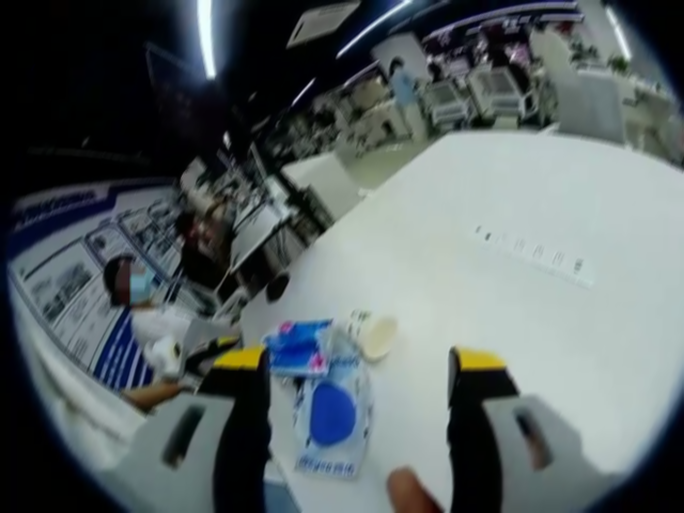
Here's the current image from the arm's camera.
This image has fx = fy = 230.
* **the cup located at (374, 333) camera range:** 0.32 meters.
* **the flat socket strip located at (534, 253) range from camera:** 0.30 meters.
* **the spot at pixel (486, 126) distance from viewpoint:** 2.43 meters.
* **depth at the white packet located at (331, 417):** 0.27 meters.
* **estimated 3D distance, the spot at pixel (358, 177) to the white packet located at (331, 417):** 3.49 meters.
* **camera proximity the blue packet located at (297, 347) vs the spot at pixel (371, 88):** The blue packet located at (297, 347).
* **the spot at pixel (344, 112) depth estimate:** 4.75 meters.
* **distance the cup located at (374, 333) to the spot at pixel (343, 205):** 2.04 meters.
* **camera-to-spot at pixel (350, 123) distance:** 4.84 meters.
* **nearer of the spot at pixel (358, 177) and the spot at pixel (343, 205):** The spot at pixel (343, 205).
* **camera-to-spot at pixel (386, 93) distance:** 4.41 meters.
